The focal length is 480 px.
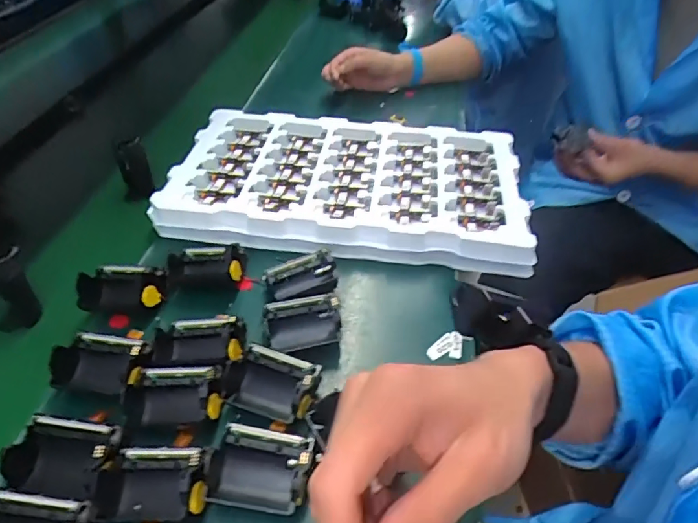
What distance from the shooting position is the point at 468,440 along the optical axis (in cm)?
20.1

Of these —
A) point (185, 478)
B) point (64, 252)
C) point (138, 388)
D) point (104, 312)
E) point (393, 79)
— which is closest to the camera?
point (185, 478)

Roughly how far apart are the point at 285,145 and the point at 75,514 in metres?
0.482

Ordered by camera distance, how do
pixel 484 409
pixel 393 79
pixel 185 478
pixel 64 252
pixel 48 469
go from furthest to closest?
pixel 393 79 → pixel 64 252 → pixel 48 469 → pixel 185 478 → pixel 484 409

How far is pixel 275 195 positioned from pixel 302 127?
0.144 meters

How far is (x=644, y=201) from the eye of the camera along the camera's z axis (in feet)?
2.539

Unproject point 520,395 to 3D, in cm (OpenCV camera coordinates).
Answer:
(8.0, 6.3, 22.5)

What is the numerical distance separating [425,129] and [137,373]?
1.552 ft

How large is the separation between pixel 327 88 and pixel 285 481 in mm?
645

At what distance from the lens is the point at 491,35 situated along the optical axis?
75.8 centimetres

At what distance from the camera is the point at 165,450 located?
0.355m

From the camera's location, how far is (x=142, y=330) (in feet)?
1.540

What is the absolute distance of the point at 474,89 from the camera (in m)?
0.867

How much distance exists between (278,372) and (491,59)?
0.664 metres

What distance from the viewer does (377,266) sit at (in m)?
0.541

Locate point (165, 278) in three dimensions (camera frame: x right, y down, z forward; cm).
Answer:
(-18.4, 1.7, 48.4)

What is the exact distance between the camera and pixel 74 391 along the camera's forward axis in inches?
15.59

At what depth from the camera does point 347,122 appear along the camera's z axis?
2.237ft

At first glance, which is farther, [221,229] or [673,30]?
[673,30]

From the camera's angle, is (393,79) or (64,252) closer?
(64,252)

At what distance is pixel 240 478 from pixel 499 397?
0.727 feet

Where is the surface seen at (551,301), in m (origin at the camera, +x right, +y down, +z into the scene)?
(0.373, 0.073, 0.887)

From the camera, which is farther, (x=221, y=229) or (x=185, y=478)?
(x=221, y=229)
